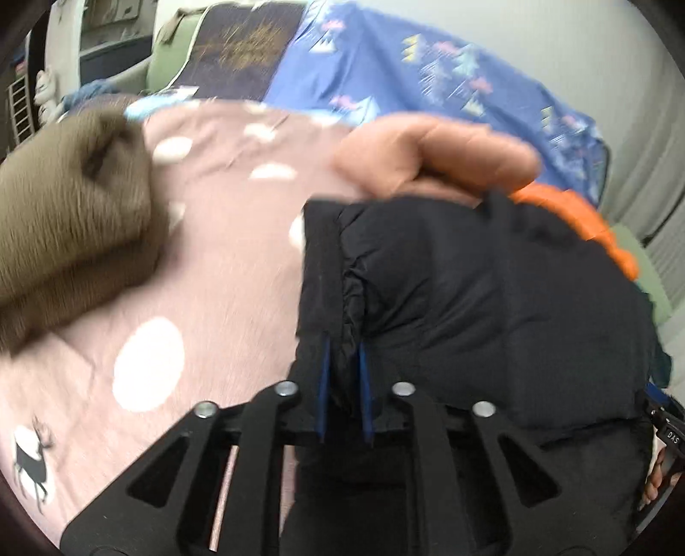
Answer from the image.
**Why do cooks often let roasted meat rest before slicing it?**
Resting helps the meat hold on to its juices when it is cut.

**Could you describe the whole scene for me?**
A black gripper reaches over a bed covered with a pink spotted cloth, where a dark padded garment lies in front of it. Folded brown fabric sits on the left, with peach and orange items behind the dark one. A blue patterned cloth and pale curtains are at the back.

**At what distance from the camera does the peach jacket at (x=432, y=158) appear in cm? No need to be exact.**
24 centimetres.

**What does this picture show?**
It shows a gripper's view of clothes and fabrics laid out on a bed.

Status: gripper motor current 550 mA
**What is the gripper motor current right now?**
The gripper motor current is 550 mA.

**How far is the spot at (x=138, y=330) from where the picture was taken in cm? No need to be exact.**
15 centimetres.

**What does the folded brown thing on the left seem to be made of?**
It seems to be made of a soft, ribbed knit fabric.

